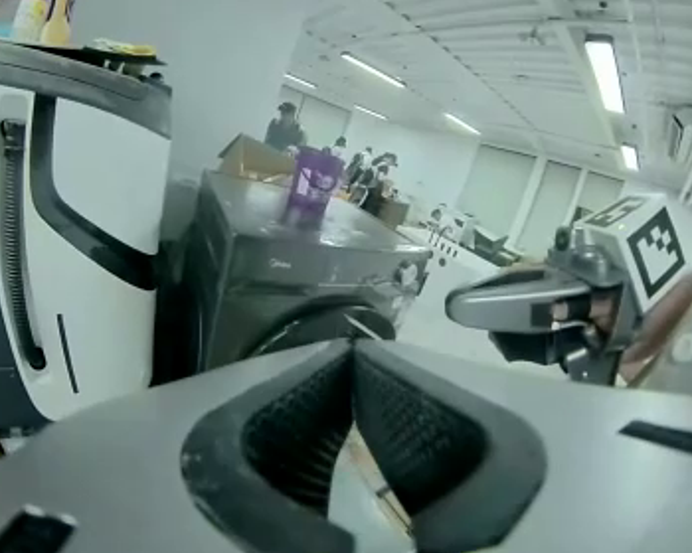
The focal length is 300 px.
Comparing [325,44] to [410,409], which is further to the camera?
[325,44]

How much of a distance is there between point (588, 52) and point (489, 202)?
415.1cm

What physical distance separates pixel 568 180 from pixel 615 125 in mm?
1871

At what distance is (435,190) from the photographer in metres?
5.46

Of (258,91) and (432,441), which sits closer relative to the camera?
(432,441)

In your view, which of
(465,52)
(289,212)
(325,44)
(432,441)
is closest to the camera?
(432,441)

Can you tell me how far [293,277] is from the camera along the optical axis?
65.3 centimetres

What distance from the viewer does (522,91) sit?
2982mm

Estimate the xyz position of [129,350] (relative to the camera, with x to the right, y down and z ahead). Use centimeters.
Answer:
(-54.9, 21.9, 69.5)

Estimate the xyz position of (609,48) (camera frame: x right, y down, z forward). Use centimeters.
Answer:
(172.9, -131.8, 113.4)

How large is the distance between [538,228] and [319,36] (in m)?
5.14

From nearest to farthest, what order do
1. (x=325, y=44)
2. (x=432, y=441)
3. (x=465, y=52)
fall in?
(x=432, y=441) → (x=465, y=52) → (x=325, y=44)

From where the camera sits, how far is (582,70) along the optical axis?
5.637ft

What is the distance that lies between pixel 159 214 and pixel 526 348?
75.8cm

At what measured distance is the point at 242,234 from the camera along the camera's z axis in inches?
21.99

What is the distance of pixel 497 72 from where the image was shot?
2.80 m

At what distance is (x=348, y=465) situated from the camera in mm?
996

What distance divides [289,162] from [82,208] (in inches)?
45.99

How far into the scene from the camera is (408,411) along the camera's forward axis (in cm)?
9.0

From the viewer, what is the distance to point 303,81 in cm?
481.4

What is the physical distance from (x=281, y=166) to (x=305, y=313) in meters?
1.04

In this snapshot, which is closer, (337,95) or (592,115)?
(592,115)

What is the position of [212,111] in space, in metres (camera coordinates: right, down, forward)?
(-0.847, -0.982, 1.552)
